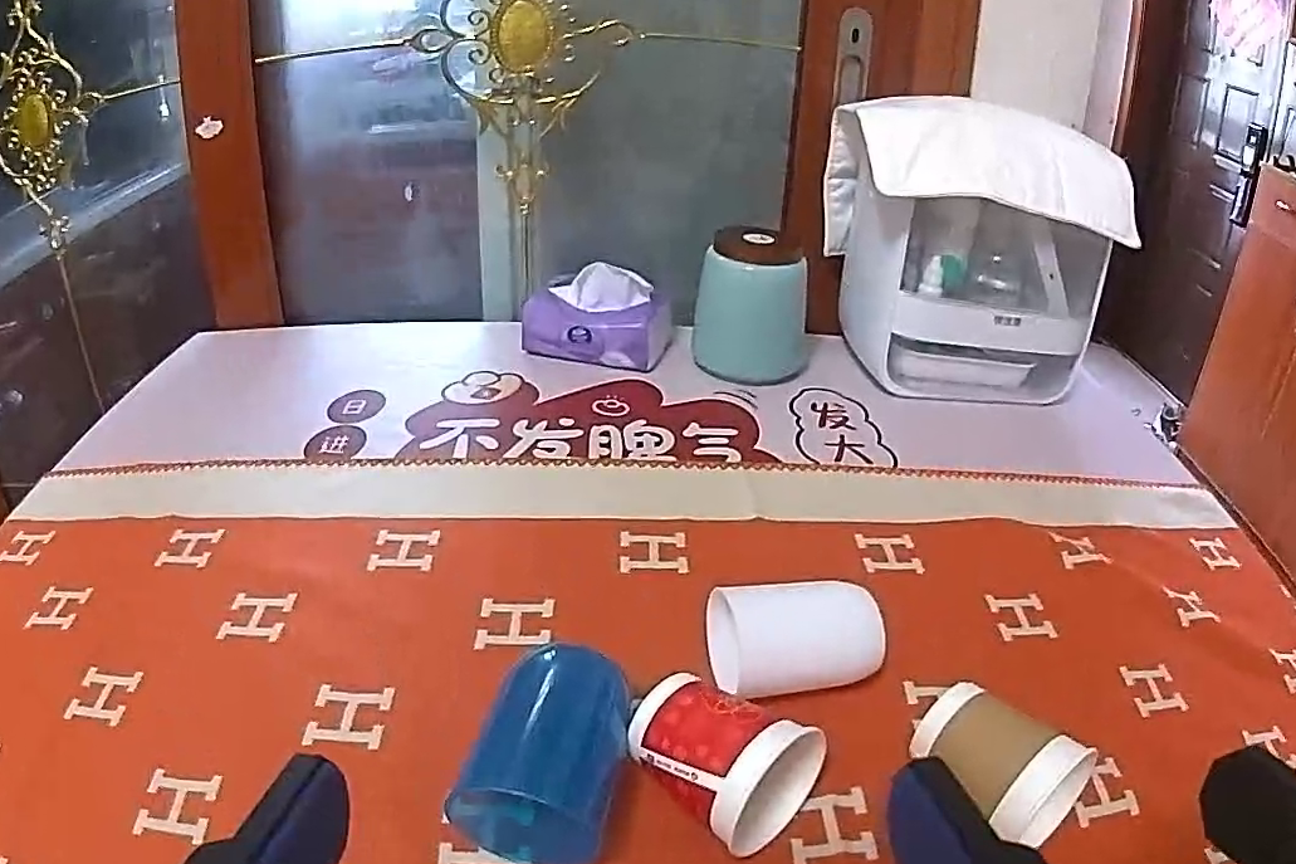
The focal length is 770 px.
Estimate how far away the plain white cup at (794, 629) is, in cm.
44.9
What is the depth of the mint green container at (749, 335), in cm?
78.4
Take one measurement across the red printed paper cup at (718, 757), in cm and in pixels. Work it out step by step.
True span ~ 6.2 cm
Edges: (677, 801), (765, 709)
Span in the image = sqrt((765 - 677)**2 + (801 - 709)**2) = 127 px
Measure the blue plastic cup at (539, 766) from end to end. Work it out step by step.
True span ~ 11.7 cm
Edges: (513, 860), (574, 645)
Span in the image = sqrt((574 - 513)**2 + (860 - 645)**2) = 223 px
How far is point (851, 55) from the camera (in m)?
0.715
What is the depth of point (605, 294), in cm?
78.5
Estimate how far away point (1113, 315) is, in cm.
315.4
